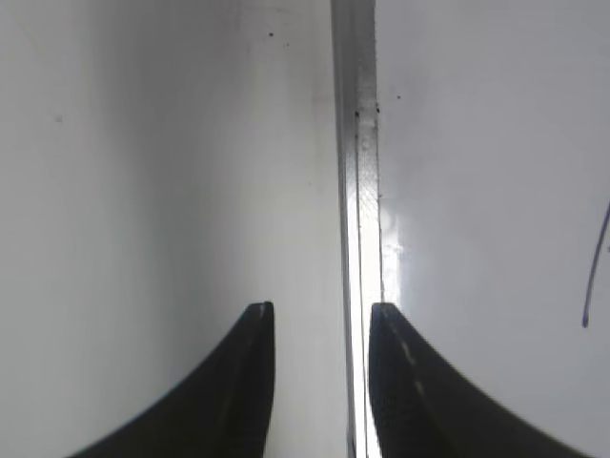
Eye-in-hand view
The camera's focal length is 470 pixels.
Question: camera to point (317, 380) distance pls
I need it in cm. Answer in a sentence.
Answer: Its depth is about 25.3 centimetres.

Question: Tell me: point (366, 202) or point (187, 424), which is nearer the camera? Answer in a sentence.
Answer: Point (187, 424) sits closer.

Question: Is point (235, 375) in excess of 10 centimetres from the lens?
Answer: no

